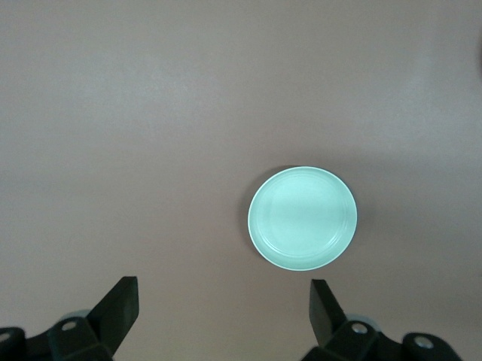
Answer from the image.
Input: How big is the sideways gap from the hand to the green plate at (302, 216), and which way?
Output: My estimate is 12 cm right.
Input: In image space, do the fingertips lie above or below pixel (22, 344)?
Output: The fingertips appear above pixel (22, 344) in the camera image.
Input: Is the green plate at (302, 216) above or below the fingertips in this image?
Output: The green plate at (302, 216) appears above the fingertips in the image.
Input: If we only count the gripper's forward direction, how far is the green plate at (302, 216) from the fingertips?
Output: 39 cm from the fingertips.
